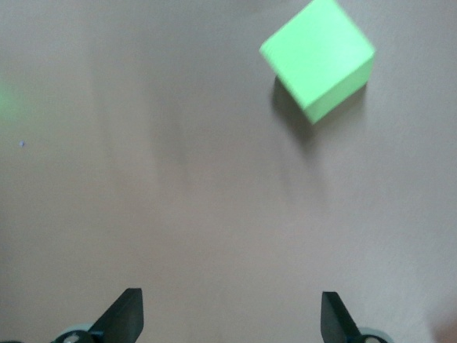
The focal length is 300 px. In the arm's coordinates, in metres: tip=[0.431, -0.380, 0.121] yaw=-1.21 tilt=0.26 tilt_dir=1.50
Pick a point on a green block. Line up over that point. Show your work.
Green block: pixel (320, 54)
Where the gripper would land: (273, 259)
Offset right in the picture: about 0.048 m
Offset up in the picture: about 0.162 m
Picture right, in the arm's axes = (cos(yaw), sin(yaw)) = (cos(-1.21), sin(-1.21)) = (0.353, -0.936)
Picture up, in the arm's axes = (-sin(yaw), cos(yaw)) = (0.936, 0.353)
Move = offset right * picture right + offset up * picture up = 0.048 * (0.353, -0.936) + 0.162 * (0.936, 0.353) = (0.169, 0.012) m
Target = tip + move = (0.431, -0.380) + (0.169, 0.012) = (0.600, -0.368) m
Distance to move = sqrt(0.169^2 + 0.012^2) = 0.169 m
Lined up before the move (within 0.02 m)? 0.169 >= 0.02, so no
